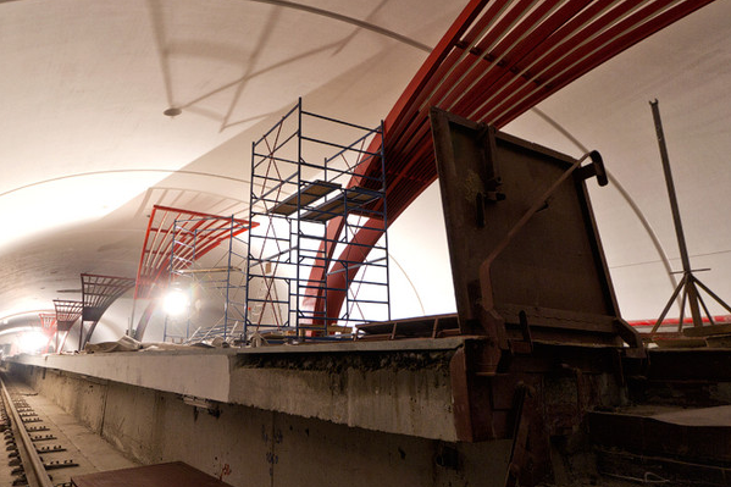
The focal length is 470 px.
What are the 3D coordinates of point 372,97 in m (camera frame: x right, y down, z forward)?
(0.09, -2.58, 8.16)

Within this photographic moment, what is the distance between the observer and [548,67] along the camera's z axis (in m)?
5.85

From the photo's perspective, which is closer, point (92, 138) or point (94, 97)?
point (94, 97)

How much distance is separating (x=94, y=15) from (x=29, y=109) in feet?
7.37

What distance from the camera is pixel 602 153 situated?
8541 mm

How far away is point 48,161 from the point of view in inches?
323

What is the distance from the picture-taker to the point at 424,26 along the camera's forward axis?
6.39m

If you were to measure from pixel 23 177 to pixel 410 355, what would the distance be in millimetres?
9145

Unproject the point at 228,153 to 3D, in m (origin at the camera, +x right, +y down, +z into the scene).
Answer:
(-3.01, -1.98, 9.86)

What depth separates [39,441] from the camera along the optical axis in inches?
362

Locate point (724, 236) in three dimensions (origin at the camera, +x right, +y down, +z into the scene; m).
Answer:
(4.79, -0.15, 7.17)

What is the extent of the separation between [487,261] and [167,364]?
13.4ft

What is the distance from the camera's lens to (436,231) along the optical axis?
11529 millimetres

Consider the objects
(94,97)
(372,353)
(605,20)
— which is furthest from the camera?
(94,97)

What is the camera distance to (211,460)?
529 cm

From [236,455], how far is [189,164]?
279 inches

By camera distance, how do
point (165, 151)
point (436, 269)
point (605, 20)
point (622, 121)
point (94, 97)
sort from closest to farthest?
point (605, 20) → point (94, 97) → point (622, 121) → point (165, 151) → point (436, 269)

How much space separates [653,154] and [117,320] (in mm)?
29084

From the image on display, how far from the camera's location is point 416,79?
6.41 meters

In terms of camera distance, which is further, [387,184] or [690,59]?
[387,184]

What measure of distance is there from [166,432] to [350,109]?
597 cm

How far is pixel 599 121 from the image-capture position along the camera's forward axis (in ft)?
26.1

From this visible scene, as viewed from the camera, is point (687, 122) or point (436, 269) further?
point (436, 269)
